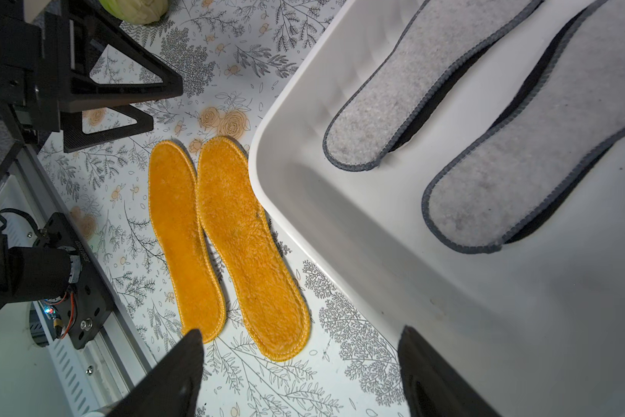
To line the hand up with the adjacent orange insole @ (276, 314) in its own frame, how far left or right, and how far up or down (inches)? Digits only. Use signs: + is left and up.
[0.8, -4.4]
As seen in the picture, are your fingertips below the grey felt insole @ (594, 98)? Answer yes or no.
yes
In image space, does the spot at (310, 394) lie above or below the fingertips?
below
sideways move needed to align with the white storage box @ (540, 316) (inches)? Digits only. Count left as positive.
-6.6
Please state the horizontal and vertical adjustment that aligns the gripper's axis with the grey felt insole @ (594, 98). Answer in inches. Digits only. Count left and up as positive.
[-7.9, 2.6]
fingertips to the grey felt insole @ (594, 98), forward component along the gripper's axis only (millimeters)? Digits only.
124
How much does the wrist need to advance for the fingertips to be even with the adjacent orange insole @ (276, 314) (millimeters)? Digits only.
106
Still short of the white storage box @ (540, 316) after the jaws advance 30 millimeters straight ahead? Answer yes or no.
yes
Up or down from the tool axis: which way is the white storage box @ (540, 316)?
down
